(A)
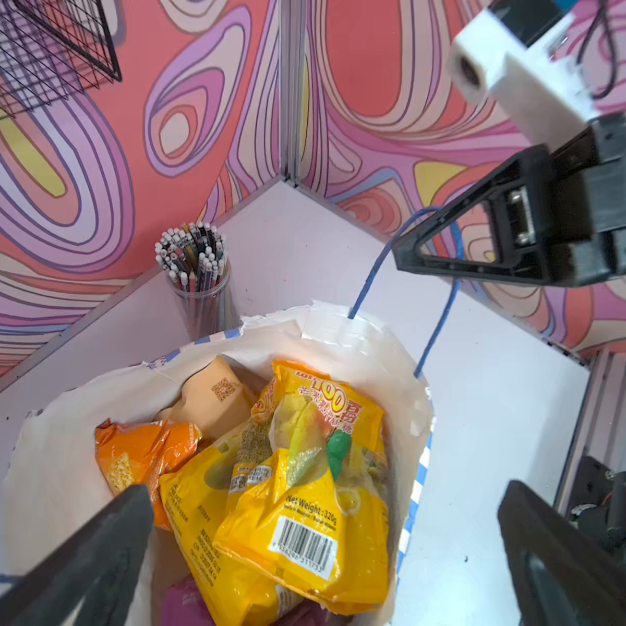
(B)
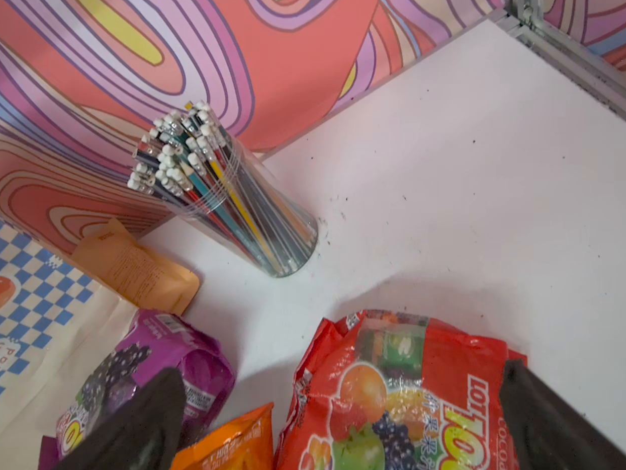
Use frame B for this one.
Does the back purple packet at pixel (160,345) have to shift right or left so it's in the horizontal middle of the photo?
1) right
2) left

1) right

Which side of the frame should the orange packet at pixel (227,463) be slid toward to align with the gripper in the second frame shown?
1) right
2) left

1) right

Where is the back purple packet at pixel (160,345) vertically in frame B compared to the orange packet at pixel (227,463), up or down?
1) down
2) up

2) up

